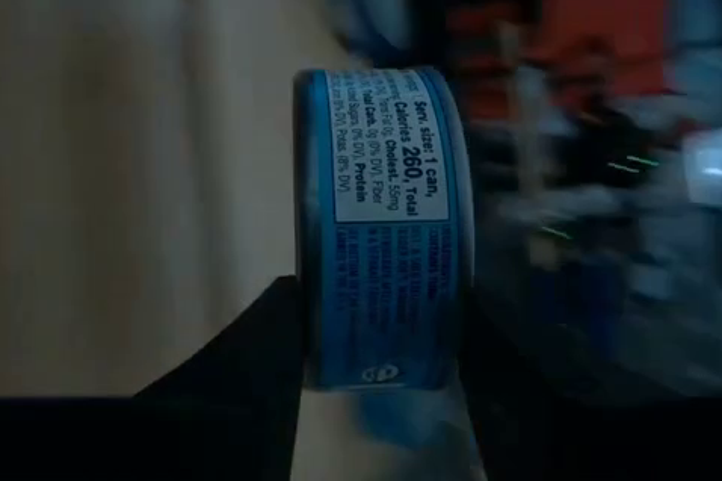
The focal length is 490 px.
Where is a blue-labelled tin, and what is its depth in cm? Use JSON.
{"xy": [378, 224], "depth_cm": 9.3}
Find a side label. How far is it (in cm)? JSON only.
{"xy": [378, 345], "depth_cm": 9.6}
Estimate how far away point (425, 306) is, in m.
0.10
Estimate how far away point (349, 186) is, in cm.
9.4
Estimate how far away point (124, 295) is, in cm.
34.0
